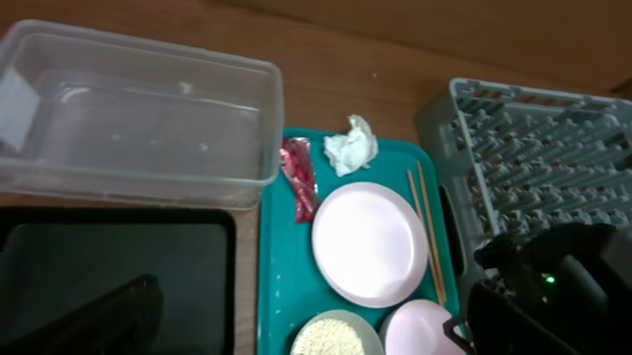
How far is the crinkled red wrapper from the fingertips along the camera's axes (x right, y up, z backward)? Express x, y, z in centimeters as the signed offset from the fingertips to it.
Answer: (-2.8, 4.9, -39.7)
